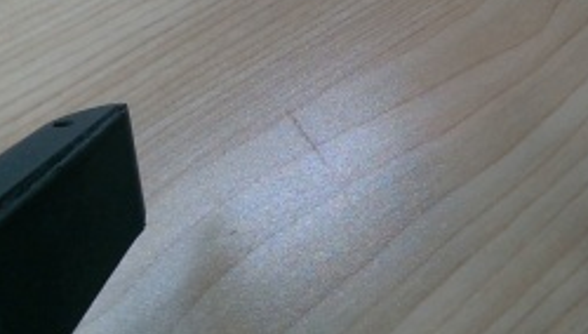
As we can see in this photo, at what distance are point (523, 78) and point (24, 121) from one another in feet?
0.44

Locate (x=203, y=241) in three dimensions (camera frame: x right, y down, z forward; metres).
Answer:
(-0.021, 0.018, 0.128)

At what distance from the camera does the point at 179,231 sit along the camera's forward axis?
5.09 inches

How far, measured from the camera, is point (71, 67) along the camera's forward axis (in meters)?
0.15

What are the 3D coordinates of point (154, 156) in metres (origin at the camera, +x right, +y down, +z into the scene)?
(-0.035, -0.003, 0.136)

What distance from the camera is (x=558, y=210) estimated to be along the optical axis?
4.83 inches

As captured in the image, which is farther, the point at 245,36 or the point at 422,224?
the point at 245,36

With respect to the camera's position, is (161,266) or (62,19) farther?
(62,19)

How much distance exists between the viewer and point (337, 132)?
134 millimetres

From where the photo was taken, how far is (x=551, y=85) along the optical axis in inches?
5.23

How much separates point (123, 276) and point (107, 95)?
48mm

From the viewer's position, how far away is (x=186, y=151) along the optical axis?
13.6cm

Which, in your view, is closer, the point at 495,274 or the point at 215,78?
the point at 495,274

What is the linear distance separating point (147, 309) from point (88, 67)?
0.07 meters

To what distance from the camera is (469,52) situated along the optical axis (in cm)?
13.8

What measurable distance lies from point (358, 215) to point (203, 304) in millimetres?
42

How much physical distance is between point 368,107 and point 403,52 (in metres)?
0.02

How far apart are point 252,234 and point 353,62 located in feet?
0.18

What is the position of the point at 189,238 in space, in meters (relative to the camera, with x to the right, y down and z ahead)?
(-0.024, 0.017, 0.129)

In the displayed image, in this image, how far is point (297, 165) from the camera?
0.433 feet

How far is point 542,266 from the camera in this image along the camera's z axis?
0.390ft
